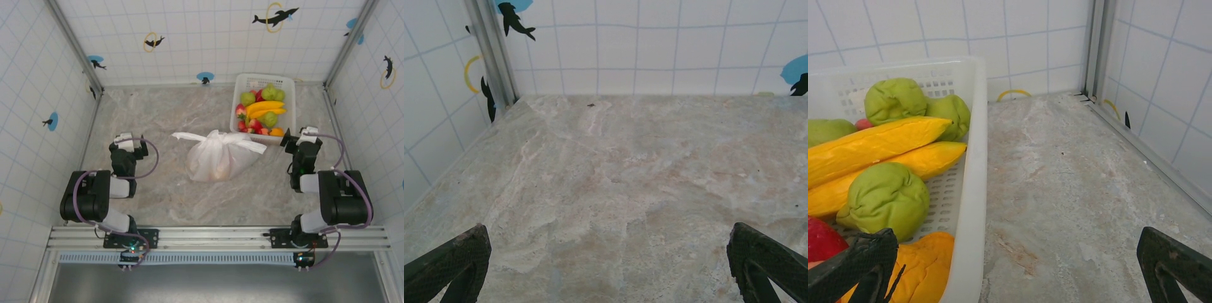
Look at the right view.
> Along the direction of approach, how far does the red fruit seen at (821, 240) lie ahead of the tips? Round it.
About 3 in along the axis.
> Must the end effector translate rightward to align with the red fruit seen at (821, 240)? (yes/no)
no
